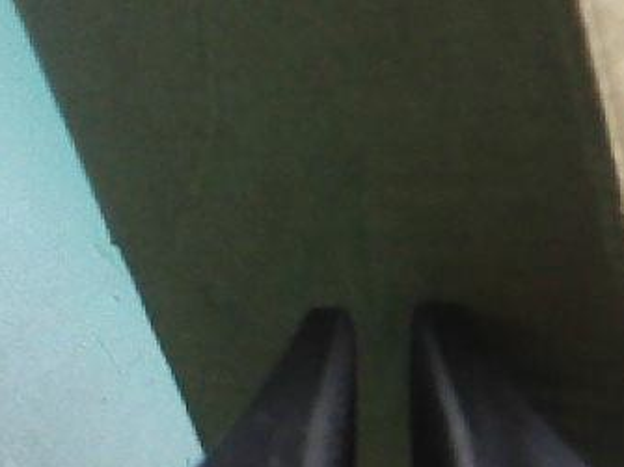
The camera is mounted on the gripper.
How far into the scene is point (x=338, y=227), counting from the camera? 12.0 centimeters
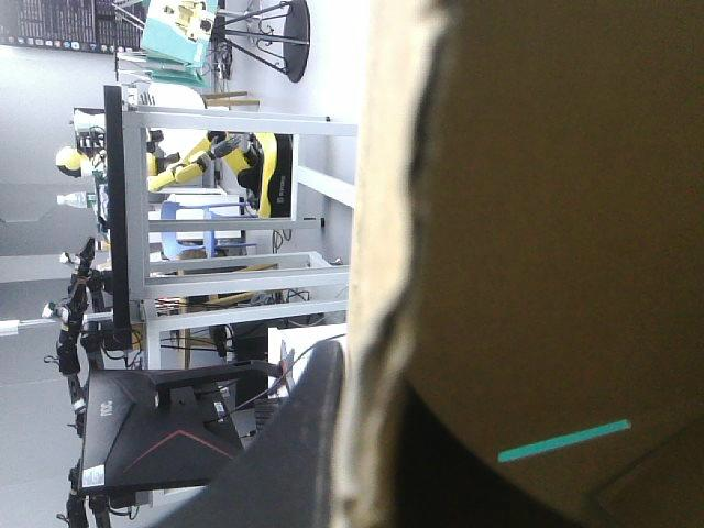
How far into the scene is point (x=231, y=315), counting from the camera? 302.7 centimeters
